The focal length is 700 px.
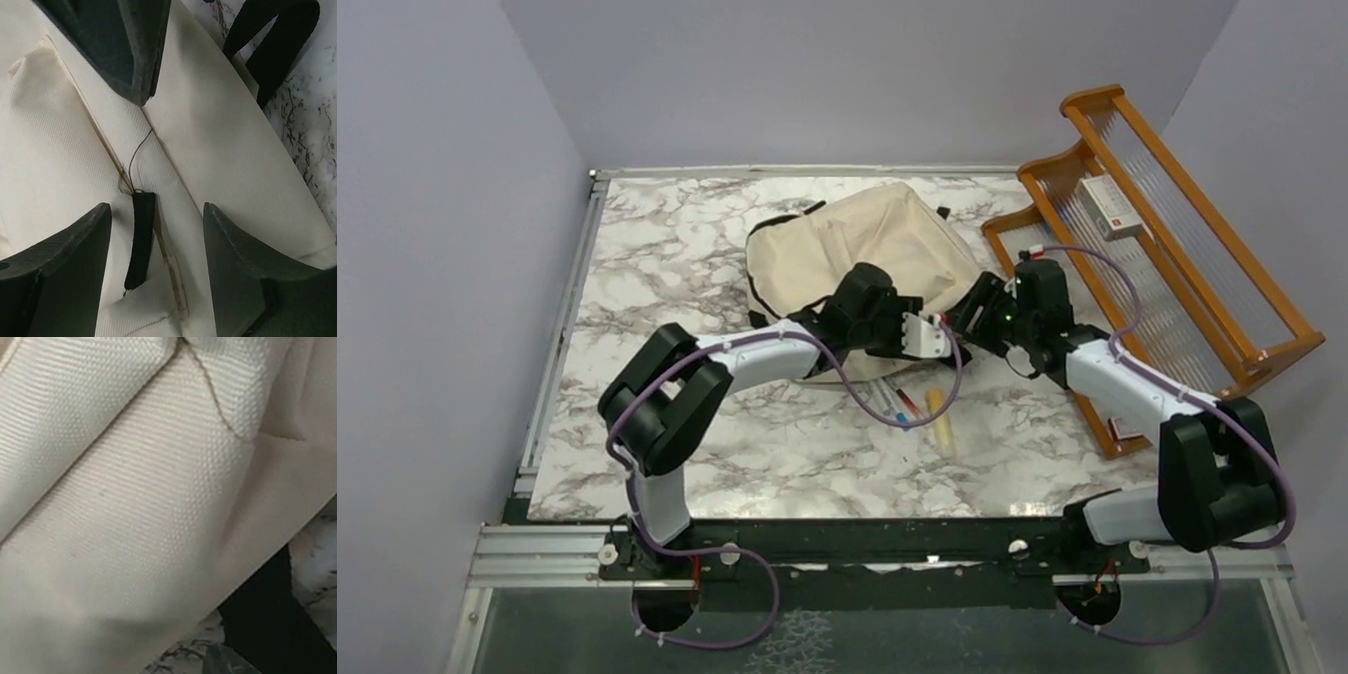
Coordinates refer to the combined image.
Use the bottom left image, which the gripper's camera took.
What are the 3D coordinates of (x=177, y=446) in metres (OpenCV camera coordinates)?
(0.001, -0.011, 0.138)

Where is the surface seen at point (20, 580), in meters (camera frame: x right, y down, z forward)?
(-0.038, 0.019, 0.177)

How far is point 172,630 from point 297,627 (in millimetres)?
49

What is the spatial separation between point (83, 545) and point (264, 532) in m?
0.04

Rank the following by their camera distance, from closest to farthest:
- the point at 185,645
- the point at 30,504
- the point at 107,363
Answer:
the point at 107,363, the point at 30,504, the point at 185,645

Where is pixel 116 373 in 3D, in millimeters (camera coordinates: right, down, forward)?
(-10, -24, 134)

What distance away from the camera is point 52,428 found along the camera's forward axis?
14.6cm

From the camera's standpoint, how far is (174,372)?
0.438 ft

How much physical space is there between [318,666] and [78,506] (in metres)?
0.09

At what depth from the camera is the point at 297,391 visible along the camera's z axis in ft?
0.47

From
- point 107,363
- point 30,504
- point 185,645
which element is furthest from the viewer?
point 185,645

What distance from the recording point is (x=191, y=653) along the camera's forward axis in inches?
9.17

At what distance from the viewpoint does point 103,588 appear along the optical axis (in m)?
0.16

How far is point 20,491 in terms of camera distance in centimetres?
16.0

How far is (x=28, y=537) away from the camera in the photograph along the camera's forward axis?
0.560 ft

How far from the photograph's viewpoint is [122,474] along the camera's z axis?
0.484 ft

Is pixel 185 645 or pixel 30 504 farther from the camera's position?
pixel 185 645

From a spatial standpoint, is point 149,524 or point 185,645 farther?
point 185,645

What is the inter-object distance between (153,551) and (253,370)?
45 millimetres

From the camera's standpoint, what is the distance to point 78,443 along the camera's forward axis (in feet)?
0.49

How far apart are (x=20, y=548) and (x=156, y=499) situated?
0.05 m

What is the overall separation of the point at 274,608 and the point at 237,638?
15 millimetres
